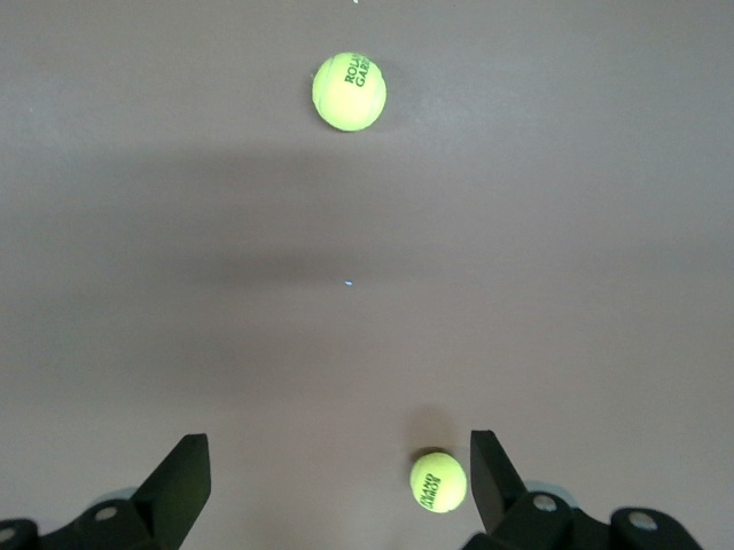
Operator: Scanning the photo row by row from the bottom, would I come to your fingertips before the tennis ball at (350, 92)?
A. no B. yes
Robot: B. yes
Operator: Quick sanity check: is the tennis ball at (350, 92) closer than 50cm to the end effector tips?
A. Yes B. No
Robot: A. Yes
